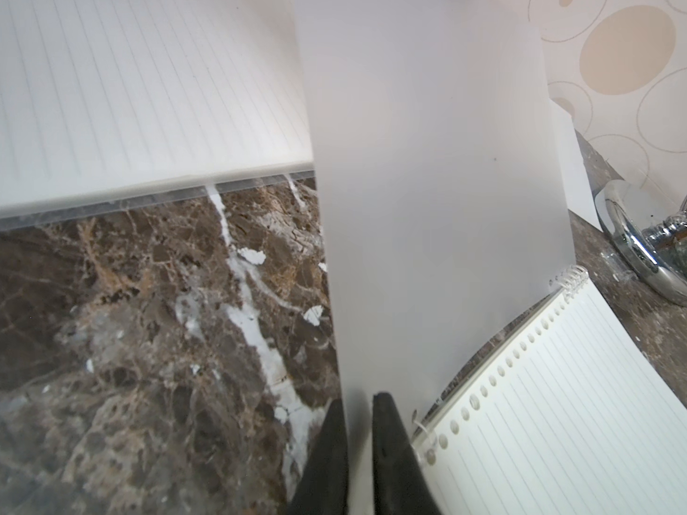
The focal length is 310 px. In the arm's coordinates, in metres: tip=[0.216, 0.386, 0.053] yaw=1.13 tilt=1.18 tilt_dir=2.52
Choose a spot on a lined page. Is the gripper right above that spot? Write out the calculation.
Lined page: pixel (107, 76)
Where the gripper would land: (320, 431)
Gap right in the image: about -0.131 m
Gap up in the image: about 0.136 m
Image right, in the arm's axes = (cos(yaw), sin(yaw)) = (cos(1.13), sin(1.13)) = (0.427, 0.904)
Image up, in the arm's axes = (-sin(yaw), cos(yaw)) = (-0.904, 0.427)
Move = gap right * image right + gap up * image up = -0.131 * (0.427, 0.904) + 0.136 * (-0.904, 0.427) = (-0.179, -0.060) m
New position = tip + move = (0.216, 0.386) + (-0.179, -0.060) = (0.037, 0.326) m
Distance to move = sqrt((-0.179)^2 + (-0.060)^2) = 0.189 m
Lined up (within 0.02 m)? 0.189 >= 0.02, so no
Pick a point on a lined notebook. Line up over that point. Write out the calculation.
Lined notebook: pixel (564, 431)
Where the gripper would land: (320, 431)
Gap right in the image: about 0.129 m
Gap up in the image: about 0.008 m
Image right, in the arm's axes = (cos(yaw), sin(yaw)) = (cos(1.13), sin(1.13)) = (0.427, 0.904)
Image up, in the arm's axes = (-sin(yaw), cos(yaw)) = (-0.904, 0.427)
Move = gap right * image right + gap up * image up = 0.129 * (0.427, 0.904) + 0.008 * (-0.904, 0.427) = (0.048, 0.120) m
New position = tip + move = (0.216, 0.386) + (0.048, 0.120) = (0.264, 0.506) m
Distance to move = sqrt(0.048^2 + 0.120^2) = 0.129 m
Lined up to begin with (within 0.02 m)? 0.129 >= 0.02, so no
